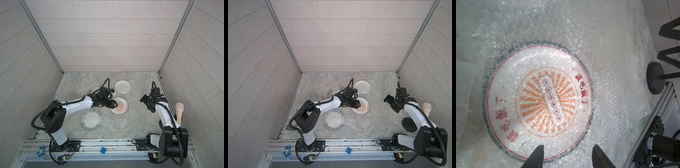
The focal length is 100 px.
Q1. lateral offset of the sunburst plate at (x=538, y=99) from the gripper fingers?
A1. 51 millimeters left

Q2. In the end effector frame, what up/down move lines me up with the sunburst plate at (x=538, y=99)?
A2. 4 millimeters up

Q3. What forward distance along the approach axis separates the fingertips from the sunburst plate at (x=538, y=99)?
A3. 70 millimeters

